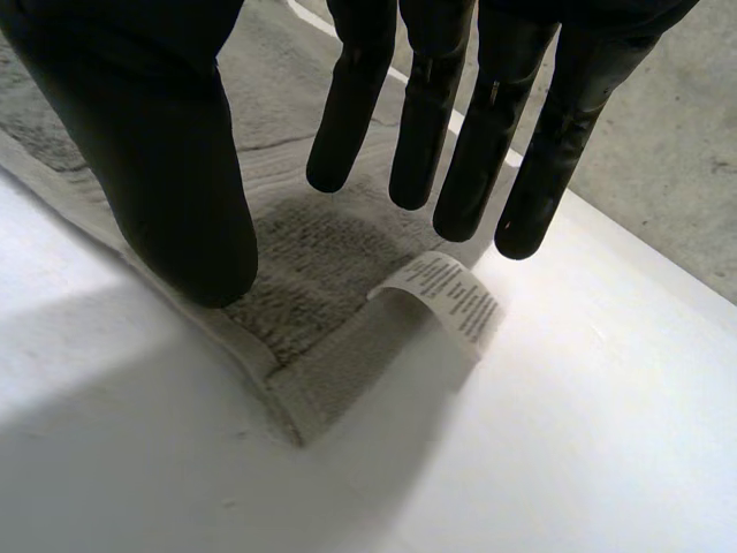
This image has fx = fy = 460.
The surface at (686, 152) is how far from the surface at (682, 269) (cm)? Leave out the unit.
13.0
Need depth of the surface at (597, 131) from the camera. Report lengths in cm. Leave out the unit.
53.0
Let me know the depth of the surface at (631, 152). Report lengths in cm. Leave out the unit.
51.8
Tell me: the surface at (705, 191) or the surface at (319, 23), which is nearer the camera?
surface at (705, 191)
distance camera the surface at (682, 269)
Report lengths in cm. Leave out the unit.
51.6
